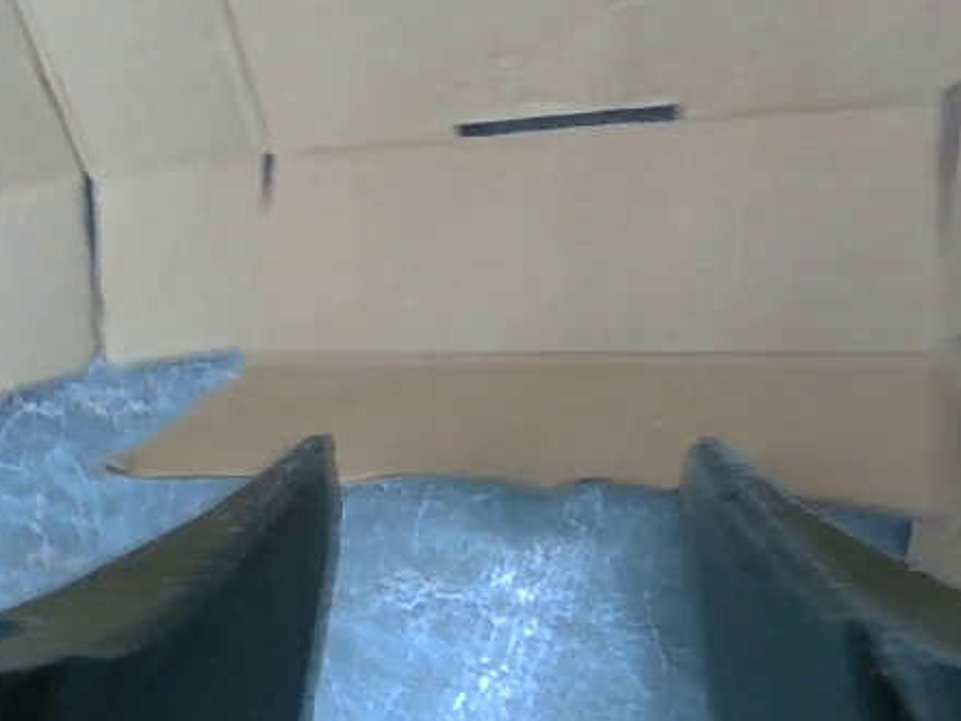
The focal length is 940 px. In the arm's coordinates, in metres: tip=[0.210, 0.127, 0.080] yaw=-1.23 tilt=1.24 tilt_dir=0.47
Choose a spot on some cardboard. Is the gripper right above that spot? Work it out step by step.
Cardboard: pixel (513, 420)
Going straight down, the gripper lands at: (625, 519)
Error right in the picture ≈ -0.020 m
Error up in the picture ≈ 0.021 m
Picture right, in the arm's axes = (cos(yaw), sin(yaw)) = (cos(-1.23), sin(-1.23)) = (0.334, -0.942)
Picture up, in the arm's axes = (-sin(yaw), cos(yaw)) = (0.942, 0.334)
Move = error right × picture right + error up × picture up = -0.020 × (0.334, -0.942) + 0.021 × (0.942, 0.334) = (0.013, 0.026) m
Goal = tip + move = (0.210, 0.127) + (0.013, 0.026) = (0.223, 0.153) m
Length of the move = √(0.013² + 0.026²) = 0.029 m
Lined up (within 0.02 m)? 0.029 ≥ 0.02, so no
